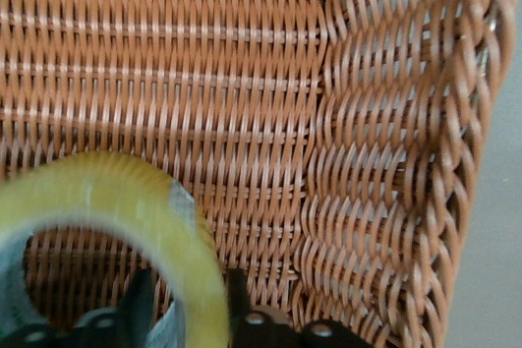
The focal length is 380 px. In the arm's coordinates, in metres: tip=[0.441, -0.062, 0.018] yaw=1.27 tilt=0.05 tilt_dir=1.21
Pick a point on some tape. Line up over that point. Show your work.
Tape: at (142, 199)
Where the gripper would land: (188, 290)
Gap right in the image ≈ -0.014 m
Gap up in the image ≈ 0.049 m
Image right, in the arm's axes = (cos(yaw), sin(yaw)) = (cos(1.27), sin(1.27)) = (0.296, 0.955)
Image up, in the arm's axes = (-sin(yaw), cos(yaw)) = (-0.955, 0.296)
Move = gap right × image right + gap up × image up = -0.014 × (0.296, 0.955) + 0.049 × (-0.955, 0.296) = (-0.051, 0.001) m
Goal = tip + move = (0.441, -0.062) + (-0.051, 0.001) = (0.390, -0.061) m
Distance to move = √((-0.051)² + 0.001²) = 0.051 m
Already lined up (within 0.02 m)? 0.051 ≥ 0.02, so no
